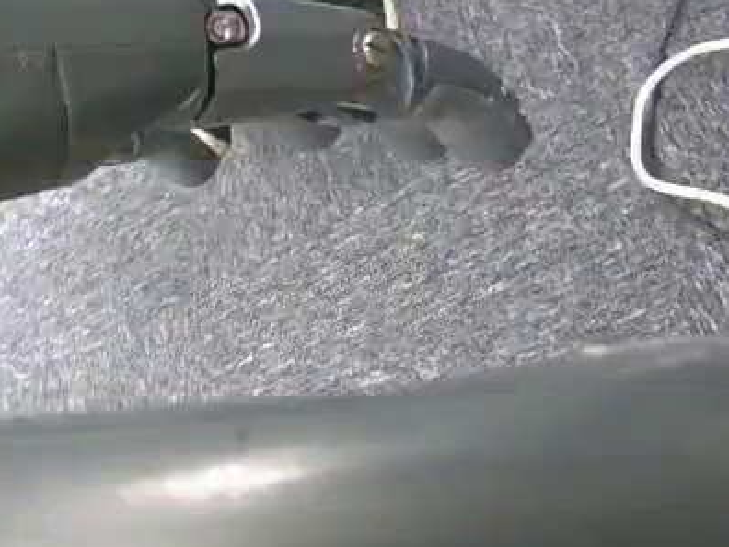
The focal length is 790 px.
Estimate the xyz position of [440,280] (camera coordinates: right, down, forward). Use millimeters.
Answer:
(37, 4, 406)

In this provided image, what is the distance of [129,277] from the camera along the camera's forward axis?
0.493 metres

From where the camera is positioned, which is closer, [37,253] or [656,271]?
[656,271]

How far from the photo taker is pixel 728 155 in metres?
0.370

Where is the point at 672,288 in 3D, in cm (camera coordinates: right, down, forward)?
(13.3, 0.7, 35.9)

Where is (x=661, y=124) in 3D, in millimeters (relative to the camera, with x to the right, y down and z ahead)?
(136, -68, 388)

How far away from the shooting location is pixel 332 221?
0.444m

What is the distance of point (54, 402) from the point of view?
48.8 cm

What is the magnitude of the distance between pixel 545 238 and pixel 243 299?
0.555 feet

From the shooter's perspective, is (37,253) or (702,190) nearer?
(702,190)

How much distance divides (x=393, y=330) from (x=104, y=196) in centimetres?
23.9

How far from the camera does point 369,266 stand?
0.426m

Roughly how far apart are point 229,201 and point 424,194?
4.90 inches

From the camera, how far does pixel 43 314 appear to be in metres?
0.515

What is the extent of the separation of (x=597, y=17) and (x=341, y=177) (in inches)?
6.01

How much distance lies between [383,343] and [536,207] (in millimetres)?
100

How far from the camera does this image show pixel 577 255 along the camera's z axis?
0.383 metres

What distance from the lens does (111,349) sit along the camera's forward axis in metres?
0.481

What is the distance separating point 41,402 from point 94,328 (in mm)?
62

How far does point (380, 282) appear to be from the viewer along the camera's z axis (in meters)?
0.419
